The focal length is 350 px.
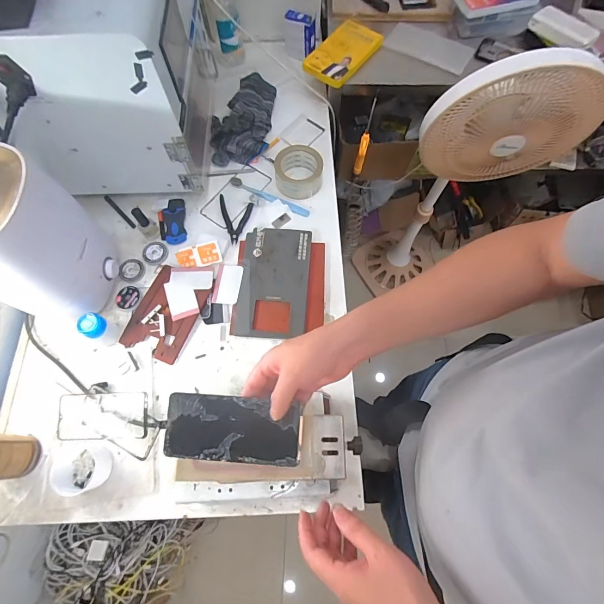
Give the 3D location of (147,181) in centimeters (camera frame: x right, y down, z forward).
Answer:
(-30.3, -23.6, 69.0)

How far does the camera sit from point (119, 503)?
0.543 meters

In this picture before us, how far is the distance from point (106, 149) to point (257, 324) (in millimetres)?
401

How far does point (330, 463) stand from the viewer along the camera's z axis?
43.2 centimetres

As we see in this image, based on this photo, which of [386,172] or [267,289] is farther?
[386,172]

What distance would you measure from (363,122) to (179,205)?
0.653 metres

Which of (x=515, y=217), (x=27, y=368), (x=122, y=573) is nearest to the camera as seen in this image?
(x=27, y=368)

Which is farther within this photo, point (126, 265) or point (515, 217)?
point (515, 217)

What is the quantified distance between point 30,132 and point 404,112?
99.2 cm

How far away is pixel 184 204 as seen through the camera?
736 millimetres

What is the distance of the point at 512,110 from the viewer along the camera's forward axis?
0.623 metres

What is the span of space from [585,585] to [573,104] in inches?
28.34

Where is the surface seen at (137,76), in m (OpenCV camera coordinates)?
(-0.230, -0.314, 0.493)

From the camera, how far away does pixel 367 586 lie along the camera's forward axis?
0.301 meters

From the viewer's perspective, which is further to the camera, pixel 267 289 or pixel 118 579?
pixel 118 579

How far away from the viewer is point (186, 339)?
63.7 cm

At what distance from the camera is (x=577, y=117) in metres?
0.638

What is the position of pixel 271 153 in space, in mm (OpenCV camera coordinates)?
(-68, -328, 781)

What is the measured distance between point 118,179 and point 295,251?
368mm

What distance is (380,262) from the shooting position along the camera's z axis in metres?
1.470

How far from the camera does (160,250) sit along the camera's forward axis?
2.269 ft

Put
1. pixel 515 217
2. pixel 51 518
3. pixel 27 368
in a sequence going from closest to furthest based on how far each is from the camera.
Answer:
pixel 51 518, pixel 27 368, pixel 515 217

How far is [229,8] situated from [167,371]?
813 millimetres
